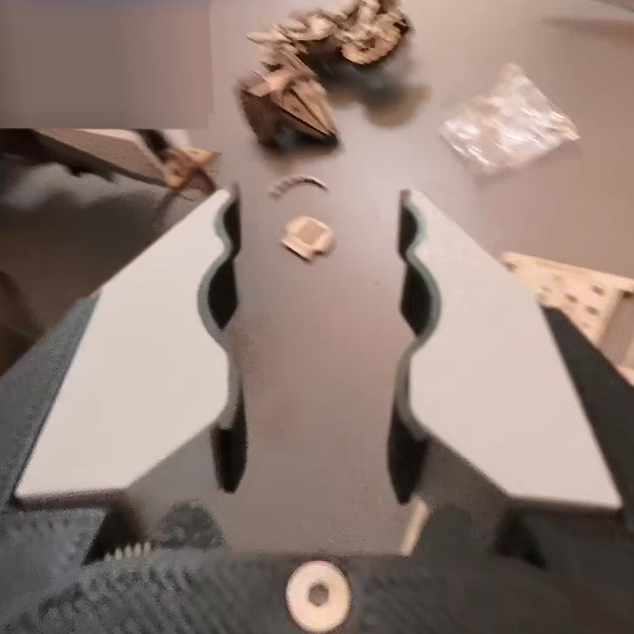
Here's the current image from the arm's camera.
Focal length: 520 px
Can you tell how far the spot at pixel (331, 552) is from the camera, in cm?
20.4

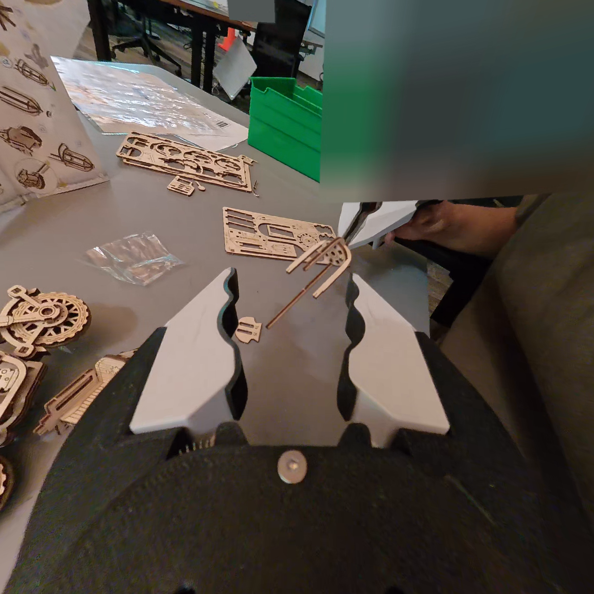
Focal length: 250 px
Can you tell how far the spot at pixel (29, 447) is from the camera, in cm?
13.3

